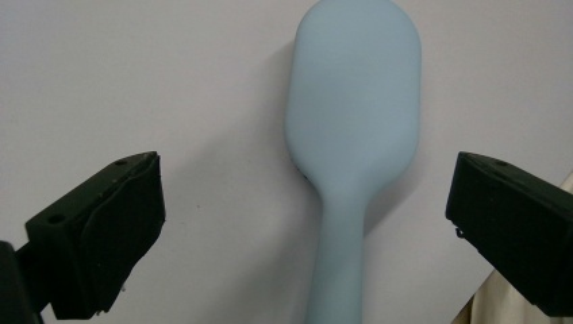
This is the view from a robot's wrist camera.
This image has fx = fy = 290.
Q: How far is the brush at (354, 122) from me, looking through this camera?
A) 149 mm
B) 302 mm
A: A
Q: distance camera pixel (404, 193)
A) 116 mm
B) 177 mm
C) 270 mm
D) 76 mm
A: B
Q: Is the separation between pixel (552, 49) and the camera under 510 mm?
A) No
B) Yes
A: B
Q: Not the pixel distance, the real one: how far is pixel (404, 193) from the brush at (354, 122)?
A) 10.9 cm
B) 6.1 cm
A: B
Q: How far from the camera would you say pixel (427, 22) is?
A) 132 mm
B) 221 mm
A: B
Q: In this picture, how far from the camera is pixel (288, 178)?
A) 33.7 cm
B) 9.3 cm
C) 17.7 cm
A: C
